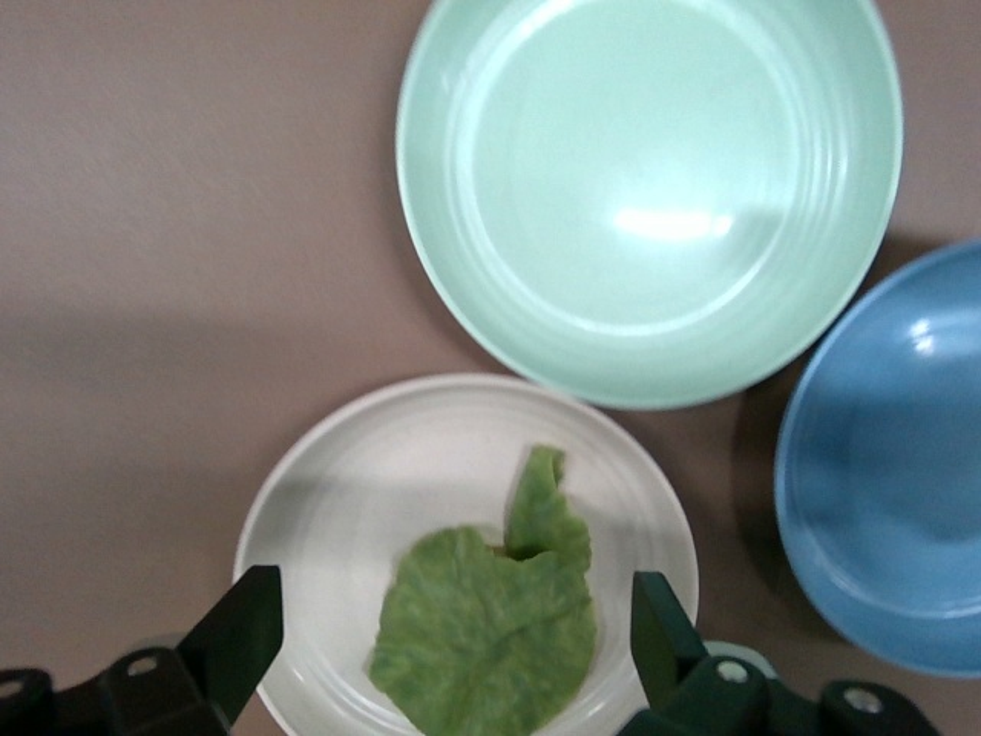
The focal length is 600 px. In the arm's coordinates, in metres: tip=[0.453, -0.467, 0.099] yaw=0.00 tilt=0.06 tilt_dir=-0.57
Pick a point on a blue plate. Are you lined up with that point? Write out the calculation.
Blue plate: pixel (880, 436)
Going straight down, the gripper lands at: (460, 488)
Error right in the picture ≈ 0.192 m
Error up in the picture ≈ 0.017 m
Picture right, in the arm's axes = (cos(yaw), sin(yaw)) = (cos(0.00), sin(0.00)) = (1.000, 0.000)
Picture up, in the arm's axes = (-sin(yaw), cos(yaw)) = (0.000, 1.000)
Move = error right × picture right + error up × picture up = 0.192 × (1.000, 0.000) + 0.017 × (0.000, 1.000) = (0.192, 0.017) m
Goal = tip + move = (0.453, -0.467) + (0.192, 0.017) = (0.645, -0.450) m
Distance to move = √(0.192² + 0.017²) = 0.193 m
Lined up (within 0.02 m)? 0.193 ≥ 0.02, so no
